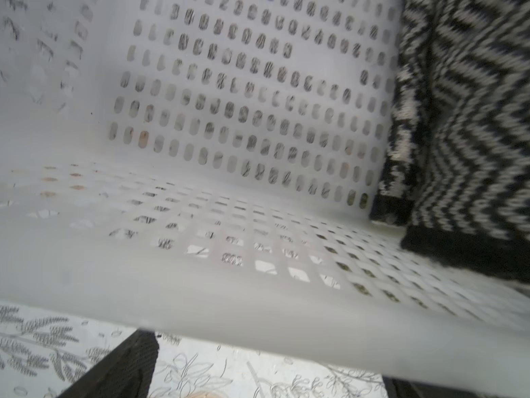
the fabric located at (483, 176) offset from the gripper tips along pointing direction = 25 mm
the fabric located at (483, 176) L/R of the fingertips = right
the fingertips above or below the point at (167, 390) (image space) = above
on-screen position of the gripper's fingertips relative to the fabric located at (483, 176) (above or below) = below
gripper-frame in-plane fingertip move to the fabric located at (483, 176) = right by 89 mm, up by 56 mm
